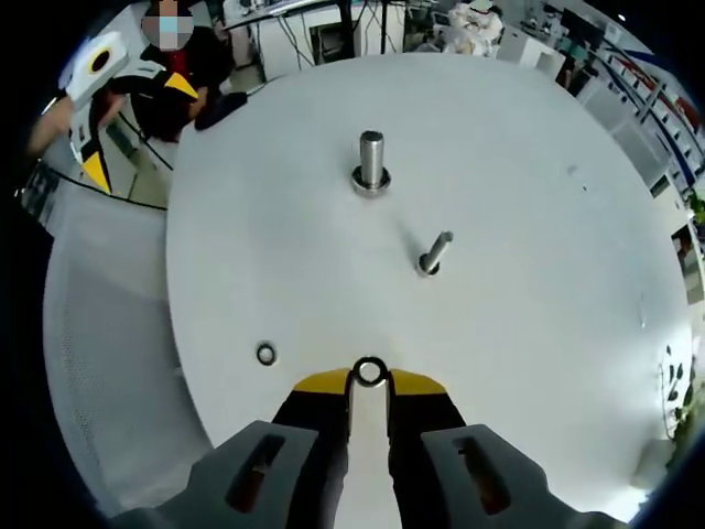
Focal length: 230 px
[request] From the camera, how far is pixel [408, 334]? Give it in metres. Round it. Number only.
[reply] 0.18
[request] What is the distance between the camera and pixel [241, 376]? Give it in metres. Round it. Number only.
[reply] 0.17
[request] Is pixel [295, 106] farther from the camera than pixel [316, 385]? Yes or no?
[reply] yes
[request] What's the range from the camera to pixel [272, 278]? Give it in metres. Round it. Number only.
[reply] 0.20
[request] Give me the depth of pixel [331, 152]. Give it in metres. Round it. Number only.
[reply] 0.24
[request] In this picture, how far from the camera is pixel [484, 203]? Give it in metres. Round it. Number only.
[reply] 0.21
